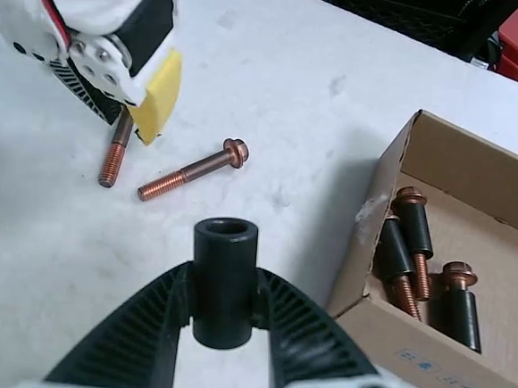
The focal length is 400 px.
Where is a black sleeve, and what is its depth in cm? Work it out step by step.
Location: (225, 246)
Edges: (223, 349), (226, 218)
Apparent size = sqrt((226 - 223)^2 + (349 - 218)^2) = 131 px
Real size: about 4.3 cm
Depth = focal length * real size / apparent size = 400 * 4.3 / 131 = 13.1 cm
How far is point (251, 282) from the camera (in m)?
0.128
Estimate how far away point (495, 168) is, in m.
0.262
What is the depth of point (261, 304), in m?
0.124
